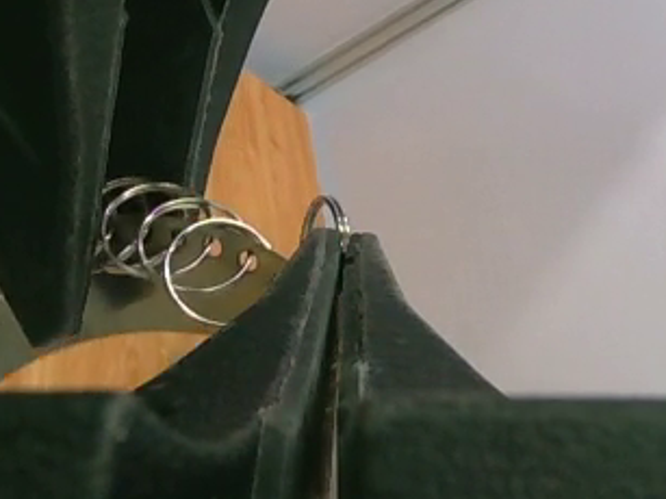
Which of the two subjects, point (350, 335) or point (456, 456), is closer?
point (456, 456)

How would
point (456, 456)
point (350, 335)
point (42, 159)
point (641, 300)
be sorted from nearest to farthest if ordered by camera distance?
point (456, 456)
point (350, 335)
point (42, 159)
point (641, 300)

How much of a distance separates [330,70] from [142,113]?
1.002 meters

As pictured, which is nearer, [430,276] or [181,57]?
[181,57]

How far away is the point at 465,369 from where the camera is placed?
0.289 ft

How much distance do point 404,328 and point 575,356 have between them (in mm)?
788

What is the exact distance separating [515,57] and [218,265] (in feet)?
2.930

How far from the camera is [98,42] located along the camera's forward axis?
0.148m

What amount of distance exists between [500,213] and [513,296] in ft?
0.322

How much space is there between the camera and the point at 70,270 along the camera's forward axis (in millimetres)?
163

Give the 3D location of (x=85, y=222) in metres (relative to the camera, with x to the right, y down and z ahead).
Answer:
(-0.046, -0.005, 0.161)

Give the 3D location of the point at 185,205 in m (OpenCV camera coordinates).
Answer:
(-0.030, -0.009, 0.173)

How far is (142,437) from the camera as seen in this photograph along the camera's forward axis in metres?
0.038

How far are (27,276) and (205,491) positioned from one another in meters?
0.131

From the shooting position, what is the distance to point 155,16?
0.579ft

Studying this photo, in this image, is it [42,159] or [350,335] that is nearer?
[350,335]

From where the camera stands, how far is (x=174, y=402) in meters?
0.078

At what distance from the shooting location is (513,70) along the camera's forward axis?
997 millimetres

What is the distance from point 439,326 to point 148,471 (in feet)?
3.022

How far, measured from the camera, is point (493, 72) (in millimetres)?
1013

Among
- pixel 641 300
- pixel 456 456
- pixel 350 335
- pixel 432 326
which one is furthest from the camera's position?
pixel 432 326

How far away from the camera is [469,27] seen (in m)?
1.056

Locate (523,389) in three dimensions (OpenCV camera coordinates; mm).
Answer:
(194, 140, 867)
